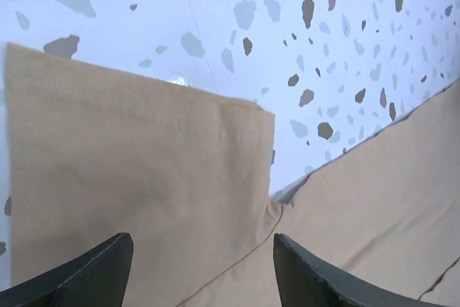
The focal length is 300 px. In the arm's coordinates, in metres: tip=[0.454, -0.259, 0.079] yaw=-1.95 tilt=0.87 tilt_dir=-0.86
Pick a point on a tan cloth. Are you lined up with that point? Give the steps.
Tan cloth: at (118, 151)
Where the gripper would land if it went straight down: (156, 216)
Error right in the picture ≈ -0.025 m
Error up in the picture ≈ 0.043 m
Picture right, in the arm's axes = (cos(yaw), sin(yaw)) = (cos(-1.95), sin(-1.95)) = (-0.370, -0.929)
Picture up, in the arm's axes = (-sin(yaw), cos(yaw)) = (0.929, -0.370)
Move = error right · picture right + error up · picture up = -0.025 · (-0.370, -0.929) + 0.043 · (0.929, -0.370) = (0.049, 0.007) m
Target = tip + move = (0.454, -0.259) + (0.049, 0.007) = (0.503, -0.252) m
Distance to move = √(0.049² + 0.007²) = 0.049 m
Lined up (within 0.02 m)? 0.049 ≥ 0.02, so no
